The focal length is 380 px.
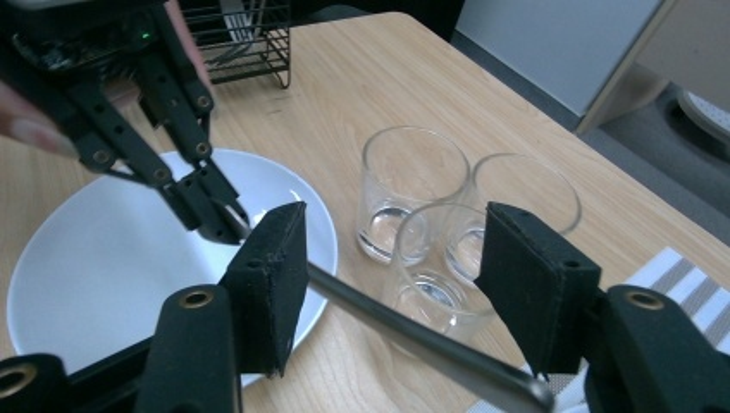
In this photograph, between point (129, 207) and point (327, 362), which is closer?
point (327, 362)

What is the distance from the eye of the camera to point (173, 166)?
305 millimetres

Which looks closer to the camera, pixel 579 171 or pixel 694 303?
pixel 694 303

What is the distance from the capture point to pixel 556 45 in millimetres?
1425

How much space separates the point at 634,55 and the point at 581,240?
1.264 m

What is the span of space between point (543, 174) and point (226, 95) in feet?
1.073

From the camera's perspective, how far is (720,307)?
30.8 centimetres

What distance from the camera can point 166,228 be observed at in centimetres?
28.4

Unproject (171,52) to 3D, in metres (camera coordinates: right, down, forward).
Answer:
(-0.084, -0.067, 0.162)

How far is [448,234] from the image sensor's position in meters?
0.274

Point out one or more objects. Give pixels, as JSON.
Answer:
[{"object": "utensil", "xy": [405, 331]}]

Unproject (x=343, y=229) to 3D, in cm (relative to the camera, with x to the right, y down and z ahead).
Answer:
(-1.7, 2.0, 31.1)

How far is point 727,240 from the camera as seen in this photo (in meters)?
1.199

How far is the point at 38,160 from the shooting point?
1.044 ft

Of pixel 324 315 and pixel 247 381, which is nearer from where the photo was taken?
pixel 247 381

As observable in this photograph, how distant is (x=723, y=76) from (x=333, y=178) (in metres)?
1.361

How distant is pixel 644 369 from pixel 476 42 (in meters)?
1.904

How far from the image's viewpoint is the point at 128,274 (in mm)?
256
